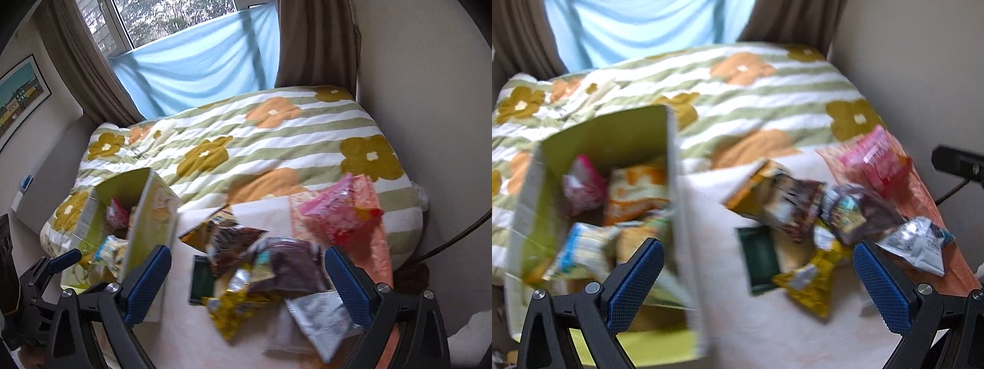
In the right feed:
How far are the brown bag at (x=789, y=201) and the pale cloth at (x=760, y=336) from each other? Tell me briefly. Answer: Straight line: 6.9 inches.
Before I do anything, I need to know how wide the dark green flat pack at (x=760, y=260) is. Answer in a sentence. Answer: I'd say 1.8 inches.
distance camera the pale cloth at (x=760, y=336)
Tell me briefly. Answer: Somewhere near 8.8 inches.
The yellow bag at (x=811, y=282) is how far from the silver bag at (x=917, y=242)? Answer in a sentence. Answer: It's about 6.0 inches.
